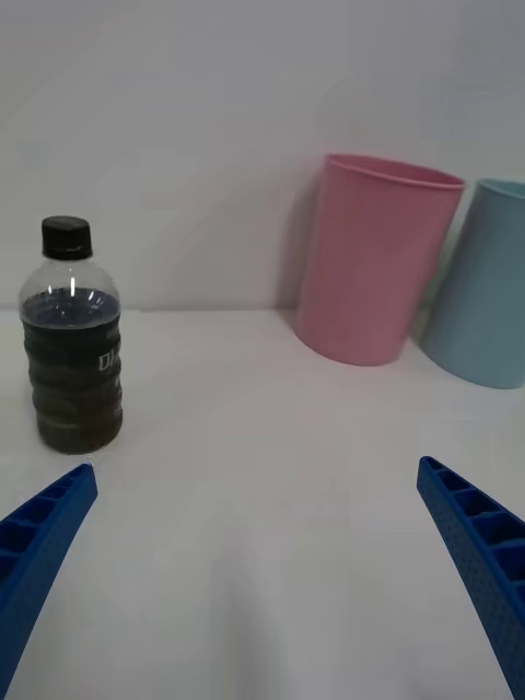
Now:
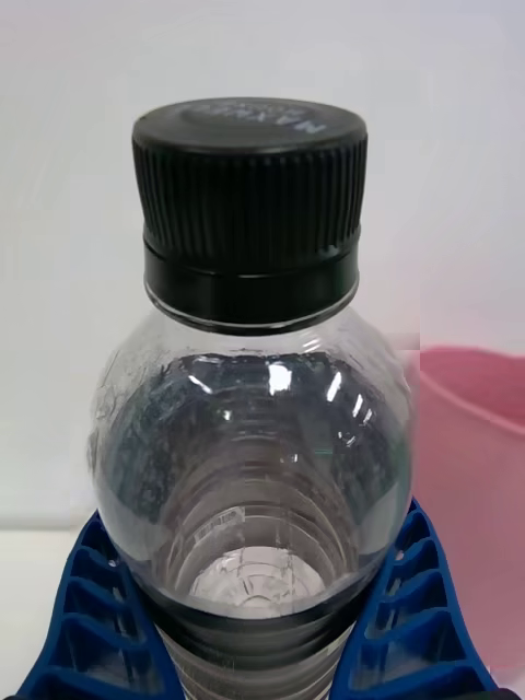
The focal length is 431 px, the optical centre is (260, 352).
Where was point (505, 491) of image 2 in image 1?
[390, 215]
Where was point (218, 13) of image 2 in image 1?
out of view
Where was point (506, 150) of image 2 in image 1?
out of view
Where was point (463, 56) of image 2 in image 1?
out of view
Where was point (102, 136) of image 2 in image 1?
out of view
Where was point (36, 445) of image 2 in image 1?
hidden
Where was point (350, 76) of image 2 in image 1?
out of view
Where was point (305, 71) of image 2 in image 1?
out of view
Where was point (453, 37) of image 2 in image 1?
out of view
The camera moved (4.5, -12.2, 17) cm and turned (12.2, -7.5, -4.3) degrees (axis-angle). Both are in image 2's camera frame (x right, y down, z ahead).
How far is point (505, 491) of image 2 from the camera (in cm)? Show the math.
In image 1: (390, 215)
Lens distortion: small
With the camera's turn undone = (390, 215) rotated by (-12.2, 7.5, 4.3) degrees = (454, 319)
Disparity in y = 319 - 491 = -172 px
Pixels from centre = 319 - 352 = -33 px
Depth = (focal length × move down - pixels from centre × move ahead) / disparity = (431 × (-12.2) - (-33) × 17) / (-172) = (-5258.2 - (-561)) / (-172) = -4697.2 / (-172) = 27.3 cm
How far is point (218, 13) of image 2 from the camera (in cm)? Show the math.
In image 1: out of view, so can't triangulate
Estimated depth ≈ 27.9 cm
